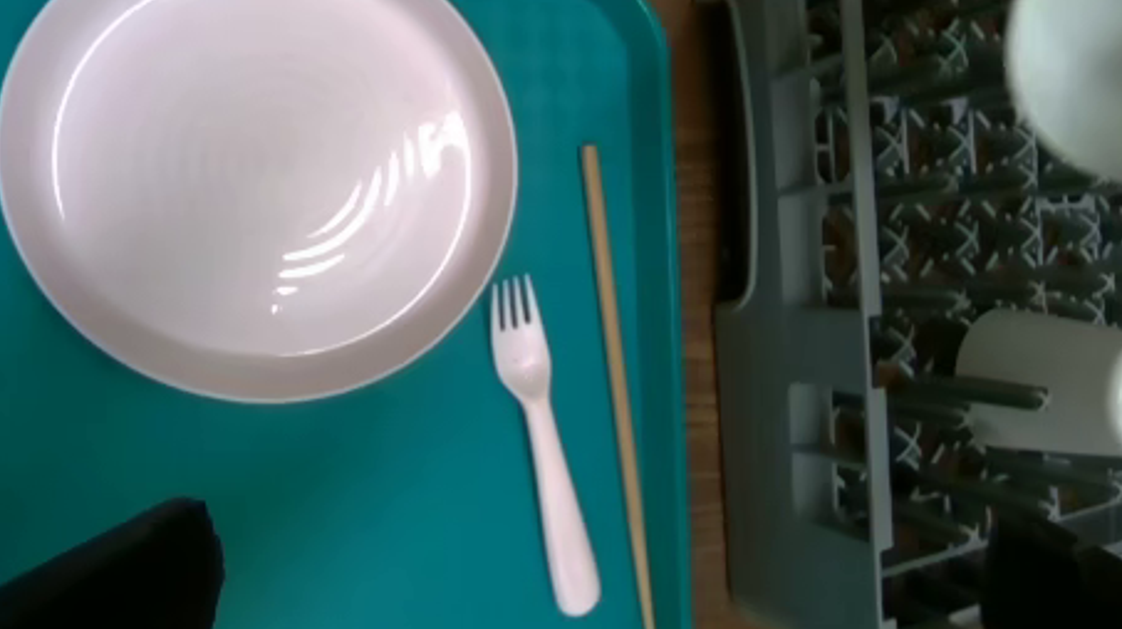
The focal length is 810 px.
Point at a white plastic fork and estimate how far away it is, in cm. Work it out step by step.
Location: (521, 355)
Opposite edges: (503, 283), (585, 612)
Apparent size = √((585 − 503)² + (612 − 283)²) = 339 px
Real size ≈ 15.6 cm
Depth = focal length × real size ÷ apparent size = 810 × 15.6 ÷ 339 = 37.3 cm
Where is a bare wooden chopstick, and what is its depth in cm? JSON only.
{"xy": [588, 152], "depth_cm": 37.6}
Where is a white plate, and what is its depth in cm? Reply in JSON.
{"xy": [258, 172], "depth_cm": 31.9}
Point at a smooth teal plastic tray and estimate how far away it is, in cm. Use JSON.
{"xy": [367, 491], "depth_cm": 33.7}
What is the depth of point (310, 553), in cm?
32.8
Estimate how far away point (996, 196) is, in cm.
46.7
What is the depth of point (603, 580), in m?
0.380
